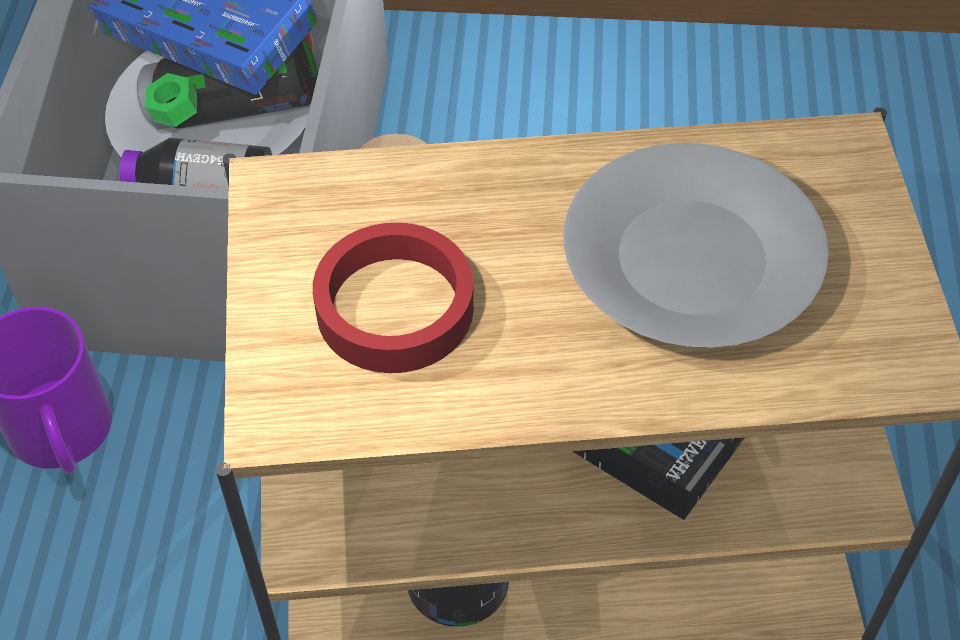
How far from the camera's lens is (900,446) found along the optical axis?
3.974 ft

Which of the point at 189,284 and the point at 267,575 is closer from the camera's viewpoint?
the point at 267,575

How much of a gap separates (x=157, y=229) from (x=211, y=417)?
0.618 feet

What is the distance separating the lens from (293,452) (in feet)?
2.701

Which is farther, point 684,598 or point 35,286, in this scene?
point 35,286

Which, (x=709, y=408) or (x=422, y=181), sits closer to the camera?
(x=709, y=408)

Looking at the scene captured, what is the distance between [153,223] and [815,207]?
0.505m

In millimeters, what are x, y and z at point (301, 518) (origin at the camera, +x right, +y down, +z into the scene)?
(-121, 134, 981)

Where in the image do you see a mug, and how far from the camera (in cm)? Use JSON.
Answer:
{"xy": [59, 408], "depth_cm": 114.7}

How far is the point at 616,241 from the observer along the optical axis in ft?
2.972

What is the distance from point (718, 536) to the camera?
0.970 m

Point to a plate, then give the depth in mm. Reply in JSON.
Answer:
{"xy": [695, 245], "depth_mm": 905}

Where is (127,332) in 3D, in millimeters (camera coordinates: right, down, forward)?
(-303, 11, 1247)

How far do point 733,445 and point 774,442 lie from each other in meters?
0.038

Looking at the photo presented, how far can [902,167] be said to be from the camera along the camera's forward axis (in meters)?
1.396

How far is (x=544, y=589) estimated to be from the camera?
1.125 m

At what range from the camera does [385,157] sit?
0.956 metres

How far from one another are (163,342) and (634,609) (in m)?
0.463

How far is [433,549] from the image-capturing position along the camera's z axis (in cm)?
96.6
